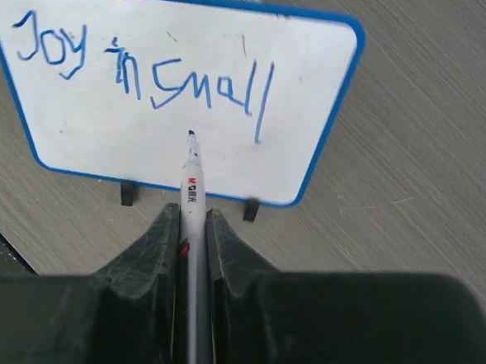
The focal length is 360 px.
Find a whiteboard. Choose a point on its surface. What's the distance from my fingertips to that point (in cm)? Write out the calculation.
Where the fingertips would meet: at (193, 213), depth ~ 14.9 cm
Whiteboard: at (139, 66), depth ~ 30.4 cm
Ahead = object depth - fingertip depth = 30.4 - 14.9 = 15.5 cm
Right of the fingertips ~ -5.0 cm
Down from the fingertips ~ -10.7 cm
Distance = sqrt(ahead**2 + right**2 + down**2) = sqrt(15.5**2 + (-5.0)**2 + (-10.7)**2) = 19.5 cm
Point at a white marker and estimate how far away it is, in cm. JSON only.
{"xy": [191, 234], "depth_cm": 12.2}
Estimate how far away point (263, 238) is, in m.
0.436
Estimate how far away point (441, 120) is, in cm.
45.1
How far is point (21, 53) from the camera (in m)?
0.305
